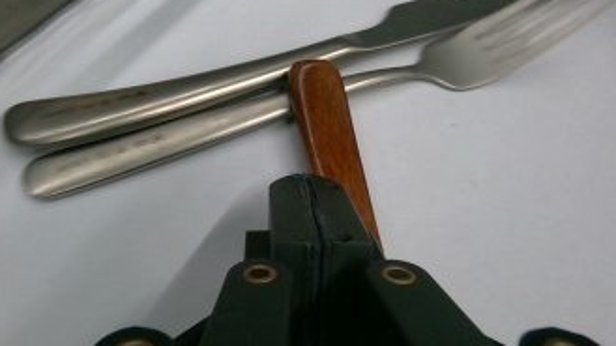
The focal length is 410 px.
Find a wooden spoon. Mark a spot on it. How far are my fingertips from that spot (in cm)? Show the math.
Where the fingertips would meet: at (302, 210), depth ≈ 11.4 cm
Wooden spoon: at (330, 118), depth ≈ 10.5 cm
Ahead = object depth - fingertip depth = 10.5 - 11.4 = -0.9 cm
Right of the fingertips ≈ 0.7 cm
Down from the fingertips ≈ -2.4 cm
Total distance = √(ahead² + right² + down²) = √((-0.9)² + 0.7² + (-2.4)²) = 2.7 cm
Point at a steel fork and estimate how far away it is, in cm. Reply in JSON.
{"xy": [470, 62], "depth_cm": 14.8}
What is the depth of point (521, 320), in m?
0.113
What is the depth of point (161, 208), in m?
0.113
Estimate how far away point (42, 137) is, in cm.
11.1
